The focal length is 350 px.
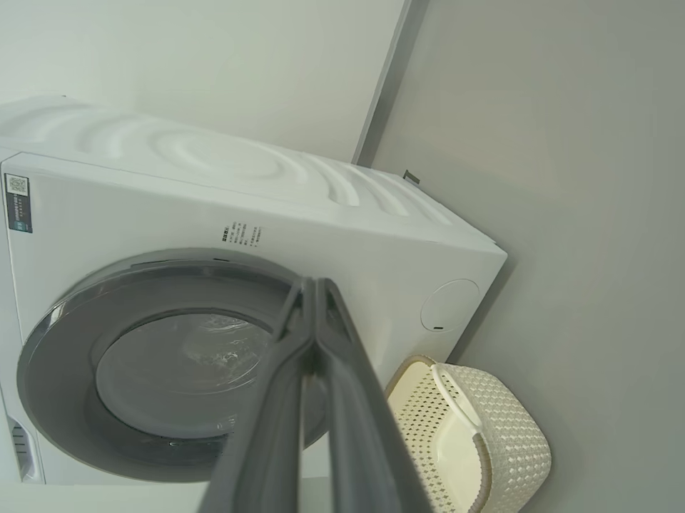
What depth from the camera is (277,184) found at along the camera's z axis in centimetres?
46.2

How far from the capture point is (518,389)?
486 mm

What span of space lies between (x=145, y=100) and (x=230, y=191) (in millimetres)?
575

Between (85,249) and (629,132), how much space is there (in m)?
0.595

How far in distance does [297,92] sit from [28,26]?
23.45 inches

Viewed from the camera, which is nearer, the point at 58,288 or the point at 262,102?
the point at 58,288

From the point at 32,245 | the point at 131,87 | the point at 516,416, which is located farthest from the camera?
the point at 131,87

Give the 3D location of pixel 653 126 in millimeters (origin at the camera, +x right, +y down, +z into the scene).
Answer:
(304, -128, 366)

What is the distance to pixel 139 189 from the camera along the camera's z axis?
33.8 cm

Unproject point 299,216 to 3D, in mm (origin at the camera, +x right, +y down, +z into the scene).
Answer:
(-49, -45, 390)

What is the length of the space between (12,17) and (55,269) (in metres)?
0.656

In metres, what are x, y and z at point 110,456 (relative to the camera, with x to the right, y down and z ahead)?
(-0.281, 0.245, 0.391)

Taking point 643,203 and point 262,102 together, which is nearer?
point 643,203

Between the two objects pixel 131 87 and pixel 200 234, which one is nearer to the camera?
pixel 200 234

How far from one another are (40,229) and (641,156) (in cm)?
62.3

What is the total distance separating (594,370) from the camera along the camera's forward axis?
1.347 ft

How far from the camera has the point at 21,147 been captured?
335 millimetres

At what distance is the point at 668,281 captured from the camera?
13.70 inches

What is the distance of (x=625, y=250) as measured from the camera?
1.269 ft

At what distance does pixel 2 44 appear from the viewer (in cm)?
61.3

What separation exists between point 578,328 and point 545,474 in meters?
0.170

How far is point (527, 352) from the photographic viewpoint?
0.483 metres

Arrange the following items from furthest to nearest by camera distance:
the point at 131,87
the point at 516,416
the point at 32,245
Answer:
the point at 131,87 → the point at 516,416 → the point at 32,245
